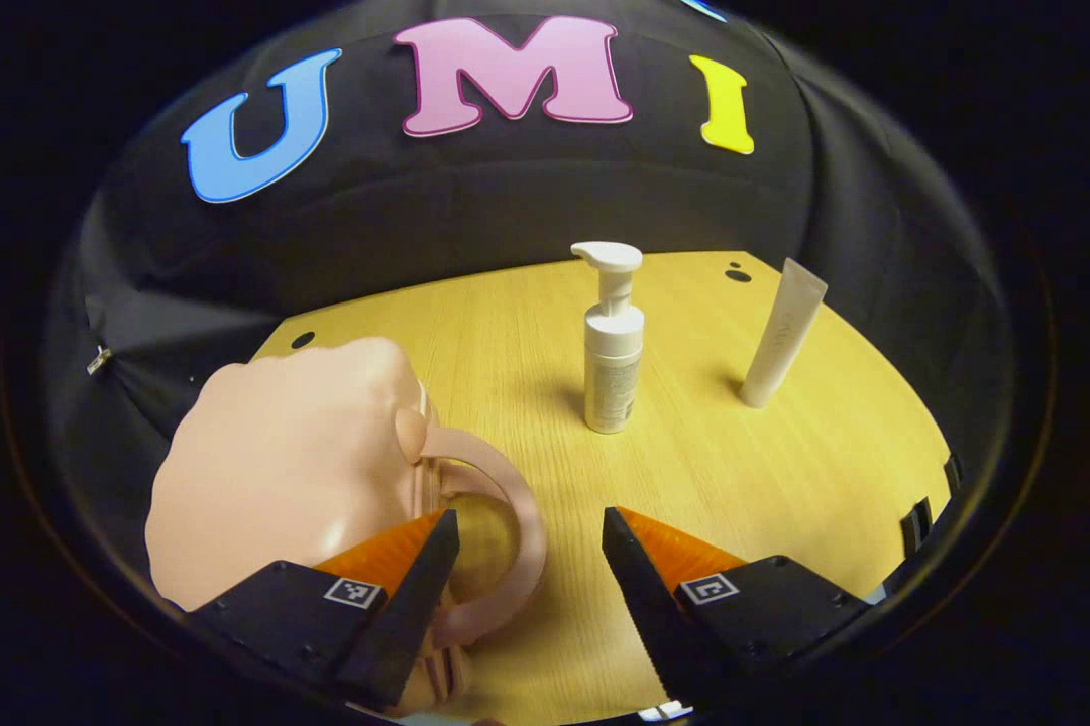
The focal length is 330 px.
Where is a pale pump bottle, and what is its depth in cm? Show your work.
Position in the image: (615, 319)
Endpoints: (584, 338), (641, 334)
Apparent span = sqrt((641 - 584)^2 + (338 - 334)^2) = 57 px
Actual span ≈ 4.3 cm
Depth = focal length * actual span / apparent span = 330 * 4.3 / 57 = 24.9 cm
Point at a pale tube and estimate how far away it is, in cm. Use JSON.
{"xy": [798, 298], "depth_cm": 19.8}
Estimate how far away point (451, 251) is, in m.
0.537
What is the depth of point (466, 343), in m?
0.445
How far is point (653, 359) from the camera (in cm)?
38.1
